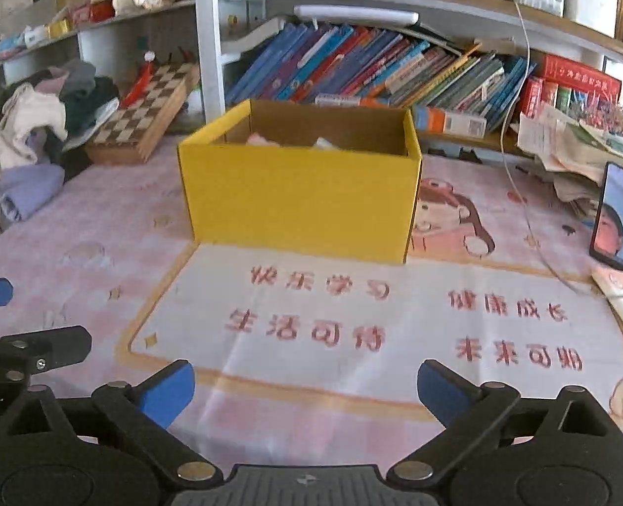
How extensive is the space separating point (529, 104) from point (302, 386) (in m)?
0.708

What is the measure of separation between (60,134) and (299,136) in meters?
0.456

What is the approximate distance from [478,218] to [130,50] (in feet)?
3.419

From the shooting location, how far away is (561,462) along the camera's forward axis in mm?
48

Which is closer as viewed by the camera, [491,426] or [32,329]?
[491,426]

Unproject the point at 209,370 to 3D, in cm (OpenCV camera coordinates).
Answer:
(-7.9, 9.0, 26.7)

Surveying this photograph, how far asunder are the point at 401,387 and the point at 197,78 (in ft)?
2.481

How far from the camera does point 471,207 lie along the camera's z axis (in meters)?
0.491

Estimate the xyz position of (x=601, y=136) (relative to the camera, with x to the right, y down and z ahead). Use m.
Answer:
(0.494, -0.208, 0.463)

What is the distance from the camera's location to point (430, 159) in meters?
0.637

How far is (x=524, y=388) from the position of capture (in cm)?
24.8

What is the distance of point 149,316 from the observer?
12.28 inches

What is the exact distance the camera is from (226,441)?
22.0cm

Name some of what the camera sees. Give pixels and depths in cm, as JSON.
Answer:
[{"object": "phone", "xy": [617, 217], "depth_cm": 39.2}]

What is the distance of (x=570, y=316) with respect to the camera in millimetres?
312

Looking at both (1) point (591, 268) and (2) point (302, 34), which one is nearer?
(1) point (591, 268)

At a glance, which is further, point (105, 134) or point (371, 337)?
point (105, 134)

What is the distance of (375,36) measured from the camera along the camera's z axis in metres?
0.634
